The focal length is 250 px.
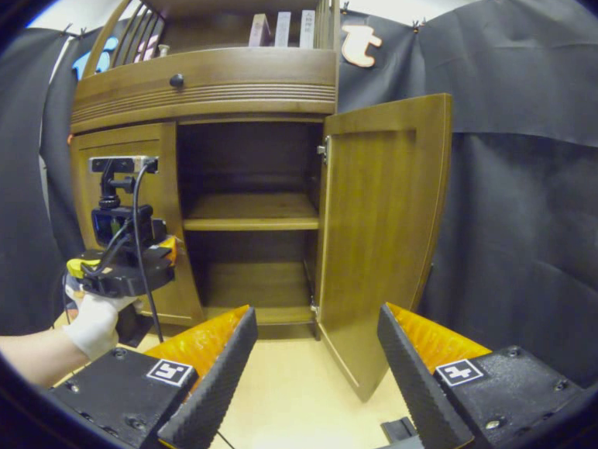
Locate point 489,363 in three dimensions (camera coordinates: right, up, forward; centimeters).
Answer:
(7.2, -6.3, 5.9)

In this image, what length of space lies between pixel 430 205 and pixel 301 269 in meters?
0.730

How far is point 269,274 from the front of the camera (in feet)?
2.647

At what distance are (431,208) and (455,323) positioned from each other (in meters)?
1.116

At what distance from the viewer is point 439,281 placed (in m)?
1.039

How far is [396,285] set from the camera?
215 mm

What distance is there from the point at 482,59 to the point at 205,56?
960 mm

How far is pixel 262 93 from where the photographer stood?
0.372 meters

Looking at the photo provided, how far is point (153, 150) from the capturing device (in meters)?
0.381

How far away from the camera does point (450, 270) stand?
0.960 meters

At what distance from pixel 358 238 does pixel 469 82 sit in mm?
936

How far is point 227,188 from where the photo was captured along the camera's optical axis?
30.72 inches

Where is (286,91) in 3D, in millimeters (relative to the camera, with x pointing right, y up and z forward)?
(-26, 263, 374)

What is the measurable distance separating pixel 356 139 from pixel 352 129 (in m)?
0.020

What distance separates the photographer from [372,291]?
28.0 cm

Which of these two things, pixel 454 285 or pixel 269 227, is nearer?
pixel 269 227

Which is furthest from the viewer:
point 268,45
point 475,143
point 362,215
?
point 475,143

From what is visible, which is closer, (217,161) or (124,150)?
(124,150)

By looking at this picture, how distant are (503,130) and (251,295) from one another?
1.031 meters

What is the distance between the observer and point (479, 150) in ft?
2.334

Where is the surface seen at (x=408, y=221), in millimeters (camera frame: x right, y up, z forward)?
(89, 2, 186)

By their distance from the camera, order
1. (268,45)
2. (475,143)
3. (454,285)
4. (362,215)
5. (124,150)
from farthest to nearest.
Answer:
(454,285) > (475,143) > (268,45) > (124,150) > (362,215)

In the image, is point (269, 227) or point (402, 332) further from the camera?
point (269, 227)
